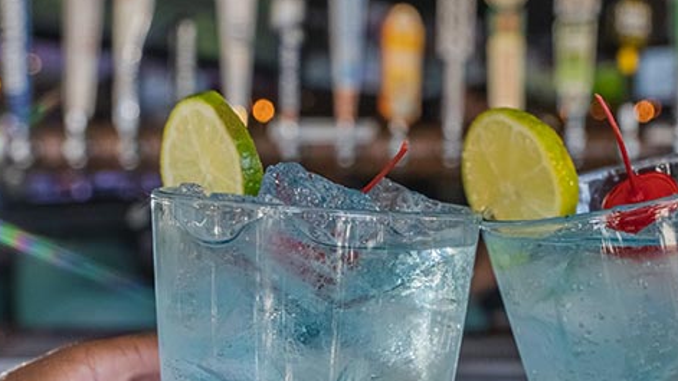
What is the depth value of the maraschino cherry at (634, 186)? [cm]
46.2 cm
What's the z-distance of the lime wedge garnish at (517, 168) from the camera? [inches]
18.0 in
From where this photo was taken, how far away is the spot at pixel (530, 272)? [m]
0.449 m
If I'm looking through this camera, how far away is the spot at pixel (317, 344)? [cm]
41.0 cm
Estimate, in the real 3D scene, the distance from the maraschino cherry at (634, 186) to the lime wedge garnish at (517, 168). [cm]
3.7 cm
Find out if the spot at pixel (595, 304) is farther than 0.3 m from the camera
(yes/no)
yes
